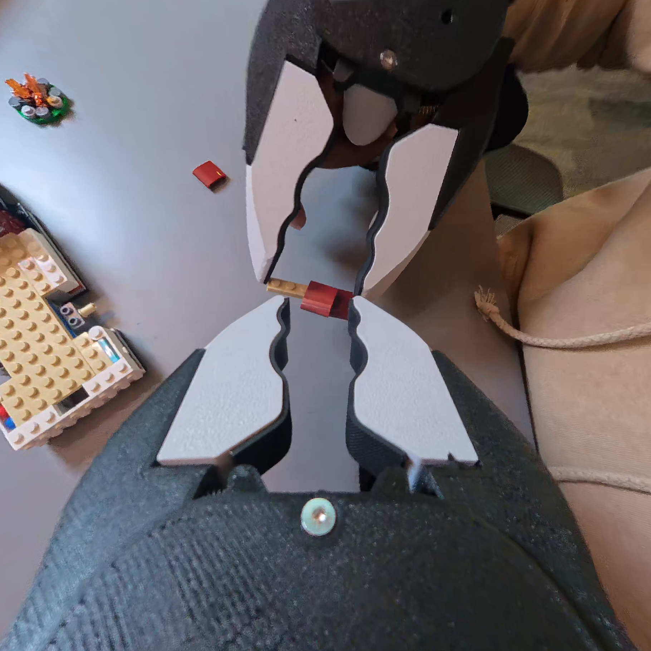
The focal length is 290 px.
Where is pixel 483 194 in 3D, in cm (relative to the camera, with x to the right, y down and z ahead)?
(13.3, -11.2, 24.4)

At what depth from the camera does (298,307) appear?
201mm

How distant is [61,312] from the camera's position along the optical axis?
0.534ft

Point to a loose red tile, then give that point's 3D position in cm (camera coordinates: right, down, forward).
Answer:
(209, 169), at (-8.5, -11.4, 20.5)

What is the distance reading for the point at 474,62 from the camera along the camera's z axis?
0.107m

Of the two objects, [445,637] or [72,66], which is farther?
[72,66]

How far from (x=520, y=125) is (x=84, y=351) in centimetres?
36.6

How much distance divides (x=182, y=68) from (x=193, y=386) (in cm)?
27.6

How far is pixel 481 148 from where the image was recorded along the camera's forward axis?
123mm

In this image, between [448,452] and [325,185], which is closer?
[448,452]

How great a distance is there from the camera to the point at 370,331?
10.4 cm

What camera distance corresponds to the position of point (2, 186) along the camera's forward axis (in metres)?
0.184

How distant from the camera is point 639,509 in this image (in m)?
0.144

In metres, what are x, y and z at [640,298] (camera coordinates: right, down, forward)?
(0.166, -0.015, 0.155)

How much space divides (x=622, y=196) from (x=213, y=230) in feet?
1.052

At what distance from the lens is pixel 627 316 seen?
158 mm

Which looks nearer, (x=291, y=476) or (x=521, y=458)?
(x=521, y=458)

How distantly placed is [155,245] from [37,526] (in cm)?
17.1
